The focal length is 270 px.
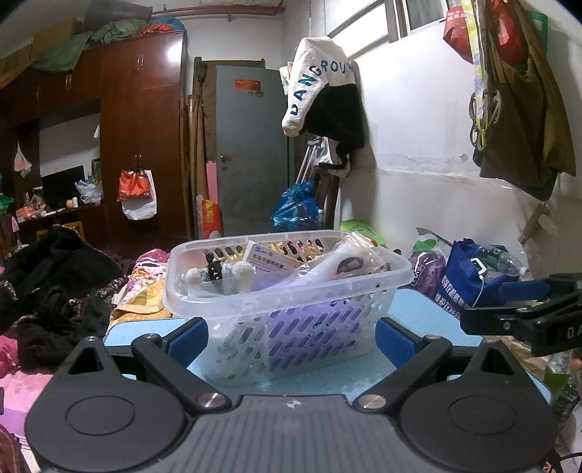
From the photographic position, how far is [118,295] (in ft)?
3.503

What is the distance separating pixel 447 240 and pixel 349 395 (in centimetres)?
87.3

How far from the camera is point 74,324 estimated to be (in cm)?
71.9

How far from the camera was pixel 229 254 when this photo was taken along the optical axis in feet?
1.303

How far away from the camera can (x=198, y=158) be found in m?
2.452

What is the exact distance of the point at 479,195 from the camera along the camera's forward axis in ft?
2.465

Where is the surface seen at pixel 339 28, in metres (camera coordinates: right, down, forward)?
(0.269, -1.279, 1.075)

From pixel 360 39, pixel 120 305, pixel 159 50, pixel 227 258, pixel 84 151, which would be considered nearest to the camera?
pixel 227 258

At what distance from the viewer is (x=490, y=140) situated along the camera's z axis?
17.88 inches

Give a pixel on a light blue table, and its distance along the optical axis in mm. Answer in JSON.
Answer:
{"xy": [418, 313], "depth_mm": 447}

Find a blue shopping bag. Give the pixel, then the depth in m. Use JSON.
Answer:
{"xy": [469, 277], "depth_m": 0.674}

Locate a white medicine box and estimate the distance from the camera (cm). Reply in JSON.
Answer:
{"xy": [272, 260], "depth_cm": 39.8}

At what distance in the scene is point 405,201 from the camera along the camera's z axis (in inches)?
45.21

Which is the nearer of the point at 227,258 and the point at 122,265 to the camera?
the point at 227,258

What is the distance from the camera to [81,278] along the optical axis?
3.120 feet

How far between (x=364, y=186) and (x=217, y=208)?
63.93 inches

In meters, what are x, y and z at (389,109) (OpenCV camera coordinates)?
(0.480, -0.731, 1.116)

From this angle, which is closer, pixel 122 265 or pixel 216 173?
pixel 122 265

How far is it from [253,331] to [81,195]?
8.998 feet

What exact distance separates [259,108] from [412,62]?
6.168 ft

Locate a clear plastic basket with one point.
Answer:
[287,309]
